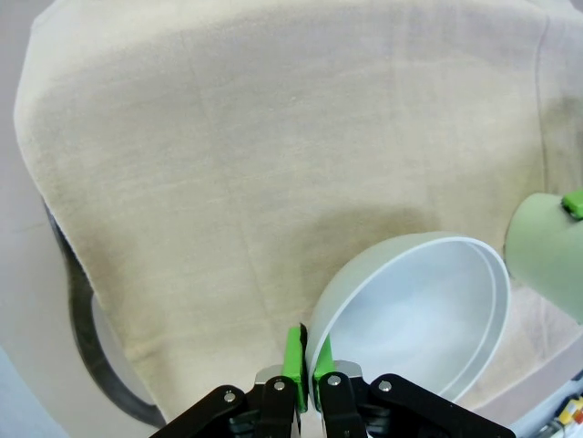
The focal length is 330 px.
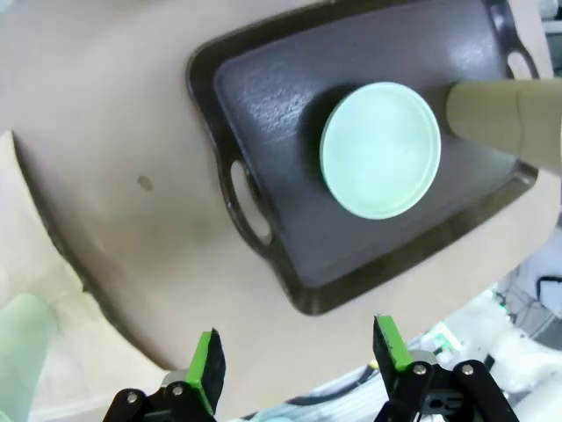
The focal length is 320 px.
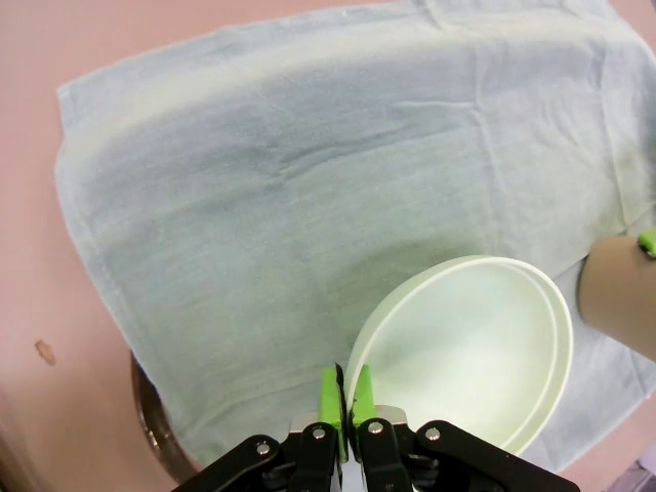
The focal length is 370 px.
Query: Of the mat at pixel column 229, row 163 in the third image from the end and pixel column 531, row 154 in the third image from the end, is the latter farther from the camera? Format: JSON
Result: {"answer": true}
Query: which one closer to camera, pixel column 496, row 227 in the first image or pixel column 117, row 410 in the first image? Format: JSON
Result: {"answer": "pixel column 117, row 410 in the first image"}
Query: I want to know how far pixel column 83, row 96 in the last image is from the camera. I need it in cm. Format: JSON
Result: {"answer_cm": 13.8}
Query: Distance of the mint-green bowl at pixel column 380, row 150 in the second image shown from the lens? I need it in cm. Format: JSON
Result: {"answer_cm": 27.8}
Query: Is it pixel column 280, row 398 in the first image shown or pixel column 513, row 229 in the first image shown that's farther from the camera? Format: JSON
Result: {"answer": "pixel column 513, row 229 in the first image shown"}
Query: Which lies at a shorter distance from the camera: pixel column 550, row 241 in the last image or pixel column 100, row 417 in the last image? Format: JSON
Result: {"answer": "pixel column 100, row 417 in the last image"}
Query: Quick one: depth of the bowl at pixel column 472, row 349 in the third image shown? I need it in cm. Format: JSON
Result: {"answer_cm": 16.4}
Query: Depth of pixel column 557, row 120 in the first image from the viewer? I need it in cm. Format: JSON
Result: {"answer_cm": 20.6}
